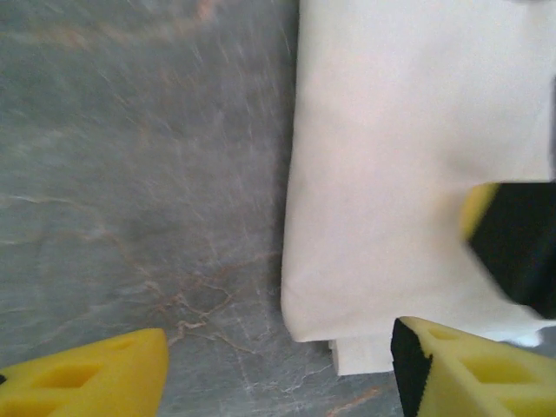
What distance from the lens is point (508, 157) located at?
0.24 m

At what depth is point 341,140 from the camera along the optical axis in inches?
7.63

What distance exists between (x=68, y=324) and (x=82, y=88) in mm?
119

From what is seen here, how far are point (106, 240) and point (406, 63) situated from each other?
200mm

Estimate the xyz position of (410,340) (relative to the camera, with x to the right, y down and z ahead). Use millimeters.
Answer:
(33, 31, 81)

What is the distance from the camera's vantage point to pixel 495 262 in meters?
0.16

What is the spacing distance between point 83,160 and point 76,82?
4.0 cm

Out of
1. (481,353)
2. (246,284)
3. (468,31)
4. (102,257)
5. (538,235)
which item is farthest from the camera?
(468,31)

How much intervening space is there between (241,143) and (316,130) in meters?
0.04

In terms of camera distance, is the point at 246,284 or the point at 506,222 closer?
the point at 506,222

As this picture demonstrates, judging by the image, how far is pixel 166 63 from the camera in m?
0.19

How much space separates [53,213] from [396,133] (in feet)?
0.63

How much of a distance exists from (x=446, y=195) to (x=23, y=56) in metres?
0.25

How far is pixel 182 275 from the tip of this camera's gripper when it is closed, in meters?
0.10

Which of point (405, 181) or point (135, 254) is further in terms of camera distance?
point (405, 181)

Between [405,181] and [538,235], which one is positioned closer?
[538,235]

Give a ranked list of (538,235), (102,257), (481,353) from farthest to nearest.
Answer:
(102,257) → (538,235) → (481,353)

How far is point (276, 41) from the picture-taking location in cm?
20.8

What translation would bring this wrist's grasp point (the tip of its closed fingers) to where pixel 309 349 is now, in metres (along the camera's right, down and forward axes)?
(0.021, 0.050, 0.113)

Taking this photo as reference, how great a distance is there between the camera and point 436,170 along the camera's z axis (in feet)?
0.71

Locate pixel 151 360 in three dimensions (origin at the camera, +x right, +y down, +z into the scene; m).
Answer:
(-0.031, 0.038, 0.085)

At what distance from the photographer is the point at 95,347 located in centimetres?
7.8

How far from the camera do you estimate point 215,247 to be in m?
0.19

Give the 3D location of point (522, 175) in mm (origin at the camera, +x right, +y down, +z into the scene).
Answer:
(180, -25, 245)

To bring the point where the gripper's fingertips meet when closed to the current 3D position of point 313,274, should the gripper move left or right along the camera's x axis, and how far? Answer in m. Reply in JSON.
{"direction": "right", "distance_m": 0.021}

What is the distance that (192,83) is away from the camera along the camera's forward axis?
7.52 inches

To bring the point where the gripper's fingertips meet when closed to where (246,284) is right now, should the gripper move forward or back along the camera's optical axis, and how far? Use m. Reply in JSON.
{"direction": "forward", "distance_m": 0.102}
